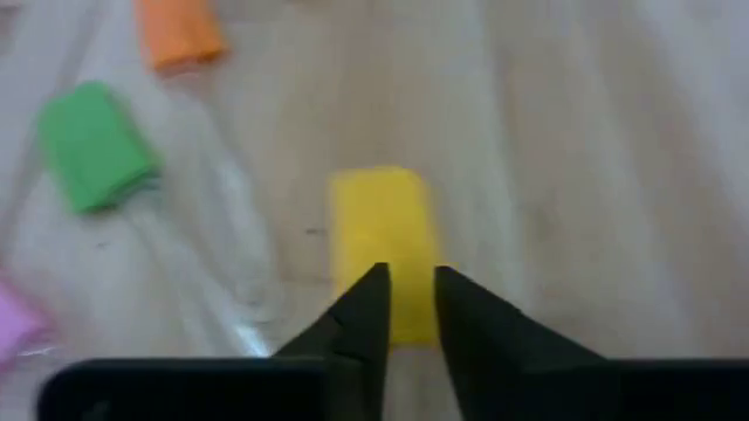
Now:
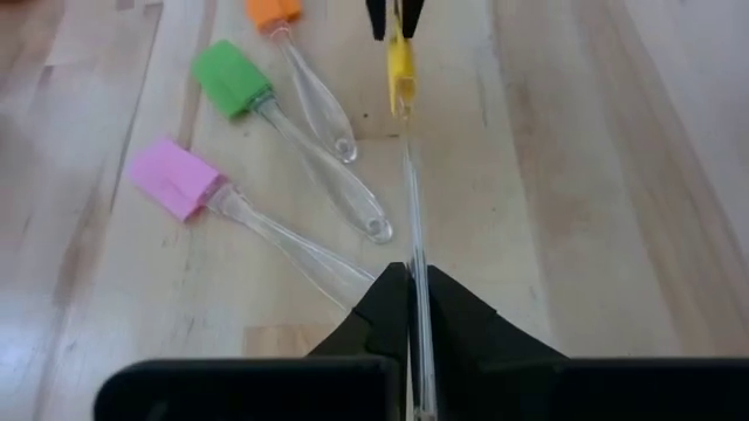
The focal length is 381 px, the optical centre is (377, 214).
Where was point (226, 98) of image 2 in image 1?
[77, 184]
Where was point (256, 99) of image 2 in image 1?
[126, 190]
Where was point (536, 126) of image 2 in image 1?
[567, 287]
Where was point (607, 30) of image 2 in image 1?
[664, 135]
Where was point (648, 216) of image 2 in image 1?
out of view
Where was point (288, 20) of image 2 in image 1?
[201, 61]
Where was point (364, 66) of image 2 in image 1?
[305, 148]
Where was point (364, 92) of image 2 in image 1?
[300, 194]
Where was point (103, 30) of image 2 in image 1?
out of view
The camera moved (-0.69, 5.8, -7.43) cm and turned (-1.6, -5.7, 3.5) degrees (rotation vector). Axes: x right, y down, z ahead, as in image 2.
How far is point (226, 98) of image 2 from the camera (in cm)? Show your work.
Same point in image 1: (77, 184)
Lens distortion: small
Without the rotation = (77, 184) rotated by (1.6, 5.7, -3.5) degrees = (132, 192)
Shift in x = 132 − 226 = -94 px
Pixels from centre = 132 − 377 = -245 px
Depth = (focal length × move right − pixels from centre × move ahead) / shift = (381 × (-0.69) − (-245) × (-7.43)) / (-94) = (-262.89 − 1820.35) / (-94) = -2083.24 / (-94) = 22.2 cm
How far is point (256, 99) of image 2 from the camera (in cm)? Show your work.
Same point in image 1: (126, 190)
Lens distortion: small
Without the rotation = (126, 190) rotated by (1.6, 5.7, -3.5) degrees = (176, 194)
Shift in y = 194 − 99 = 95 px
Pixels from centre = 194 − 214 = -20 px
Depth = (focal length × move down − pixels from centre × move ahead) / shift = (381 × 5.8 − (-20) × (-7.43)) / 95 = (2209.8 − 148.6) / 95 = 2061.2 / 95 = 21.7 cm
